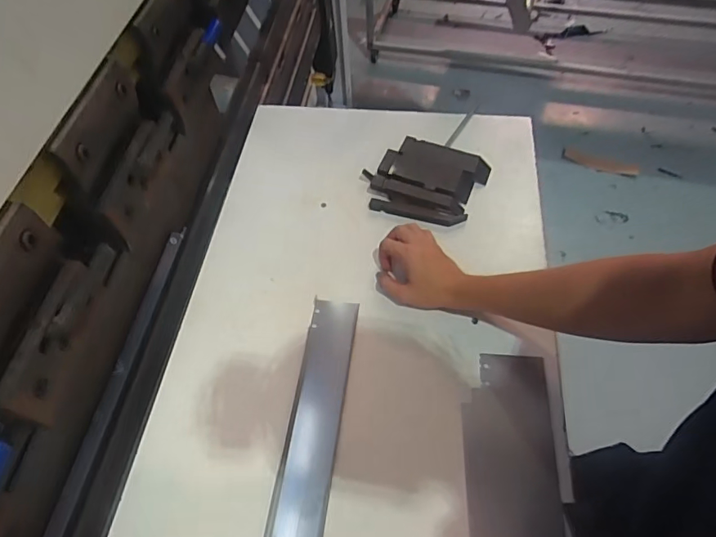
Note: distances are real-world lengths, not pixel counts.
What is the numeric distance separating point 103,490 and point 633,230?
186.0 centimetres

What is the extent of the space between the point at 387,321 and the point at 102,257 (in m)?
0.351

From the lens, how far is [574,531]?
51.5 centimetres

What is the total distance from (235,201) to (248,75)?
0.311 m

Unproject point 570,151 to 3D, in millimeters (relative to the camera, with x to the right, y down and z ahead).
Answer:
(882, -486, 2035)

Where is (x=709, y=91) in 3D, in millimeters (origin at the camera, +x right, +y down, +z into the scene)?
(1481, -743, 2058)

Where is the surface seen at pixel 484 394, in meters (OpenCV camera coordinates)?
(0.154, 0.154, 0.598)

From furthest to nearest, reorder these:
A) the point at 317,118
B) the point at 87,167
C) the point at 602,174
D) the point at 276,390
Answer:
the point at 602,174, the point at 317,118, the point at 276,390, the point at 87,167

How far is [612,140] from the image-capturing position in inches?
80.40

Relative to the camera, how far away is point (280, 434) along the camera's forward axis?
1.919 ft

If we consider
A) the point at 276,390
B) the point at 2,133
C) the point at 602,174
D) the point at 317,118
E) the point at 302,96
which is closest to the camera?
the point at 2,133

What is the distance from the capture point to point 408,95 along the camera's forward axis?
232.8 cm

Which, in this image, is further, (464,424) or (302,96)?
(302,96)

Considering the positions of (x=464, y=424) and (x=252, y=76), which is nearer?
(x=464, y=424)

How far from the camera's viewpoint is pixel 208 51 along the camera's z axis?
70.5 centimetres

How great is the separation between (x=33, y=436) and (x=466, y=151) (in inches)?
27.29

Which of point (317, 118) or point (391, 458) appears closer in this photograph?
point (391, 458)

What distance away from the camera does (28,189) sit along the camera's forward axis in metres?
0.497

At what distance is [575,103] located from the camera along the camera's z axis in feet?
7.120

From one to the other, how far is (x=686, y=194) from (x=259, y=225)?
177.2cm

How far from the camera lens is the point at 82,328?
503mm

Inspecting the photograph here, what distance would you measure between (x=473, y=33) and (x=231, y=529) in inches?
100.57

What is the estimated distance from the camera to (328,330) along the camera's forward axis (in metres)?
0.658
